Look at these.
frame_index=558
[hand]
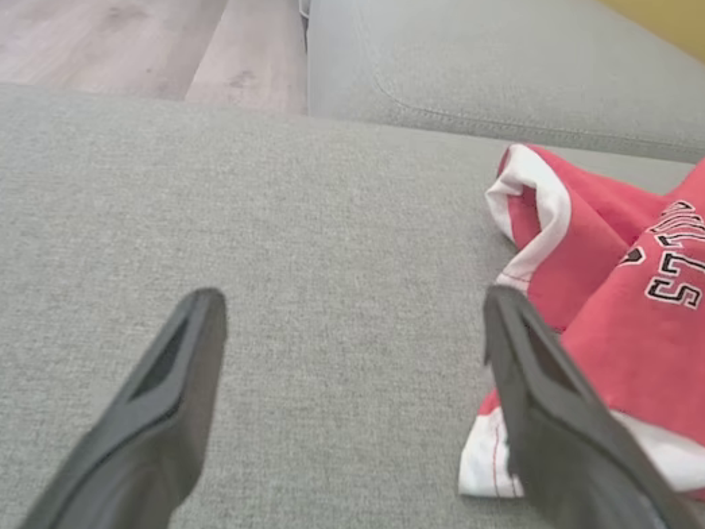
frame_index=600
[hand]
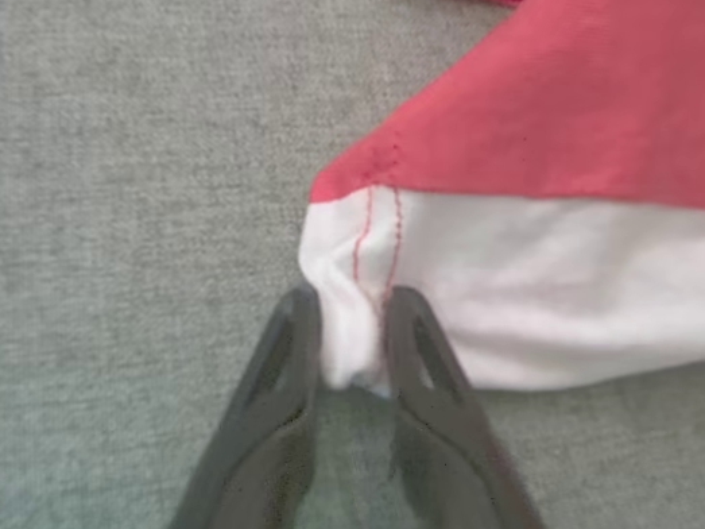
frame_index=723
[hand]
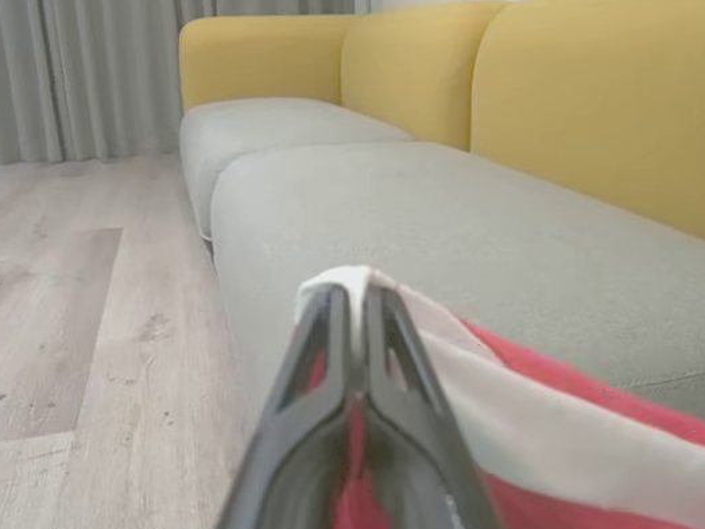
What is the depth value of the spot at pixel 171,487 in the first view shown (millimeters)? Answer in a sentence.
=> From the lens, the spot at pixel 171,487 in the first view shown is about 81 millimeters away.
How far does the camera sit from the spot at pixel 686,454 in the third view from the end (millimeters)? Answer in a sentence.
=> The spot at pixel 686,454 in the third view from the end lies at roughly 220 millimeters from the camera.
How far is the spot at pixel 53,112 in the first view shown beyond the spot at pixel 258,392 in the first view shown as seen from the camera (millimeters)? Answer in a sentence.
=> The difference in camera distance, the spot at pixel 53,112 in the first view shown minus the spot at pixel 258,392 in the first view shown, is 173 millimeters.
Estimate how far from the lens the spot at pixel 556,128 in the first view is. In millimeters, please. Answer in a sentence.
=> The distance between the lens and the spot at pixel 556,128 in the first view is 661 millimeters.
